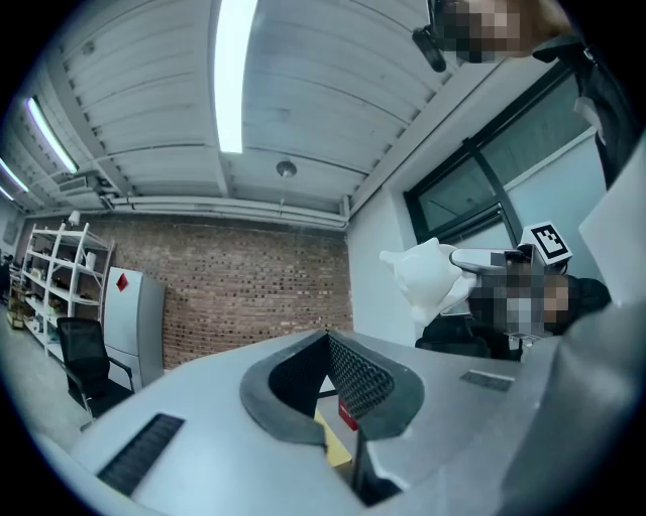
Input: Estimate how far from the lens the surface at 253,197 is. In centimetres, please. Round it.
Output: 200 centimetres.
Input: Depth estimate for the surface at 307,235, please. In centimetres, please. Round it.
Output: About 229 centimetres from the camera.
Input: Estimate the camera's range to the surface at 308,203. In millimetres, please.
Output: About 2240 millimetres from the camera.
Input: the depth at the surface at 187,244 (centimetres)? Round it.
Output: The surface at 187,244 sits about 163 centimetres away.
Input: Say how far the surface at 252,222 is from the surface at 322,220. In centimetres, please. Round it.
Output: Straight line: 100 centimetres.
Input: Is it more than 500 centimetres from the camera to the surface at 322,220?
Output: No.
